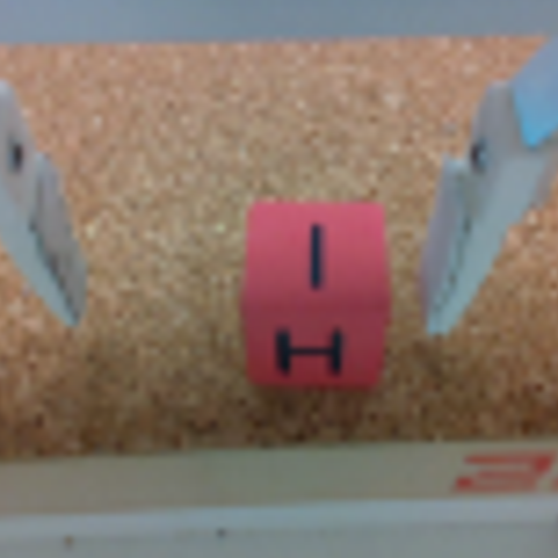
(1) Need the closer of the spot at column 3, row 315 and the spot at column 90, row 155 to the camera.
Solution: spot at column 3, row 315
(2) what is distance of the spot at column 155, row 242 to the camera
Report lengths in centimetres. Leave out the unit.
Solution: 23.4
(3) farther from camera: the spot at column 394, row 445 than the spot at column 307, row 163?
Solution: No
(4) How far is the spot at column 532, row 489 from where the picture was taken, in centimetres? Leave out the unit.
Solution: 22.2
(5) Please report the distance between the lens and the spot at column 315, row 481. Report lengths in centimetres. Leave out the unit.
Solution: 21.3
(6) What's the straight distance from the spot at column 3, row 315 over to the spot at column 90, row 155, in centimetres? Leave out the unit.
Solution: 6.6
